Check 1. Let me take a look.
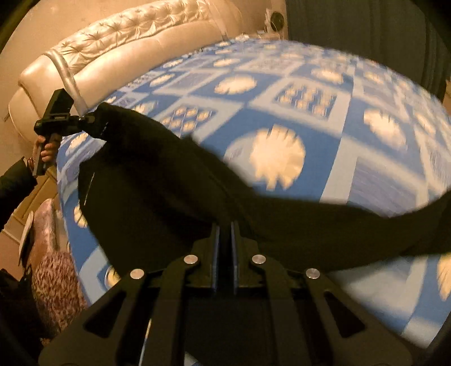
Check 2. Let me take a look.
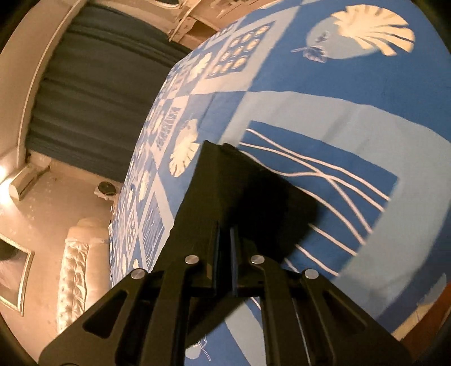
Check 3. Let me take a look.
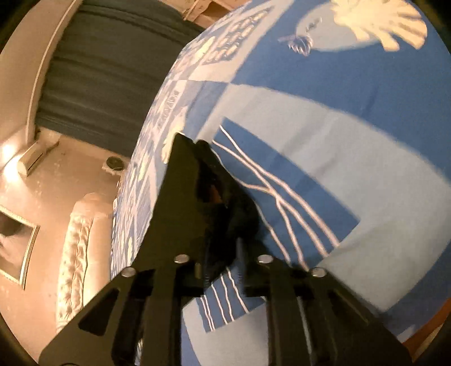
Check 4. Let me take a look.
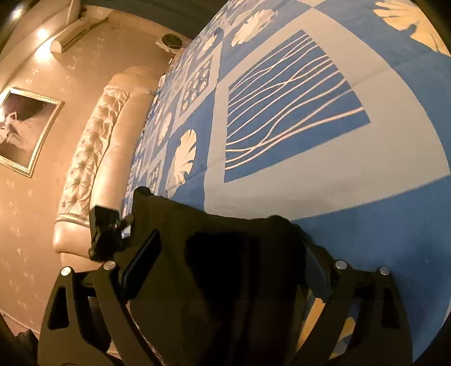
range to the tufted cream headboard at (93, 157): 107.4 cm
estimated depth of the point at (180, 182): 28.8 cm
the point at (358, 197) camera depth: 7.6 cm
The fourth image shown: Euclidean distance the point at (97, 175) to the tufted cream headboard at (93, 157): 16.6 cm
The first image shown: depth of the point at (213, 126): 36.7 cm
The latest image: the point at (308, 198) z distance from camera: 10.3 cm
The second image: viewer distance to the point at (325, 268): 8.9 cm
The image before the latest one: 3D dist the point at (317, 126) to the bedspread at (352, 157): 3.0 cm
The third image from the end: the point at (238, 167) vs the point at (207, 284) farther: the point at (238, 167)
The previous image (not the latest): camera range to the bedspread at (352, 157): 6.6 cm
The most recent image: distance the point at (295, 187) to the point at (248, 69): 19.2 cm
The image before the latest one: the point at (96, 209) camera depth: 160.6 cm
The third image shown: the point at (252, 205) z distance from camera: 11.2 cm
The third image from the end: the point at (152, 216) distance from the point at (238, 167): 32.7 cm
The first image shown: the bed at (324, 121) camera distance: 32.5 cm
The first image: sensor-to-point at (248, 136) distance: 32.7 cm
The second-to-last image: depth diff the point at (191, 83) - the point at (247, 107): 21.1 cm
